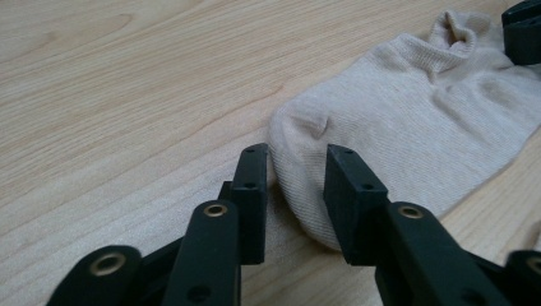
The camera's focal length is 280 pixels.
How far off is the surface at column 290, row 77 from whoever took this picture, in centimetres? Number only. 14.7
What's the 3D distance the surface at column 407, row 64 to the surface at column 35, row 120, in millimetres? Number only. 183
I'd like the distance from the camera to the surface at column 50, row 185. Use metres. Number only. 0.110
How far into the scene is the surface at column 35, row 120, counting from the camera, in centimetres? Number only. 12.6
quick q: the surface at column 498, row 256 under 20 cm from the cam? Yes
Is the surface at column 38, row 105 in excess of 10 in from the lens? No
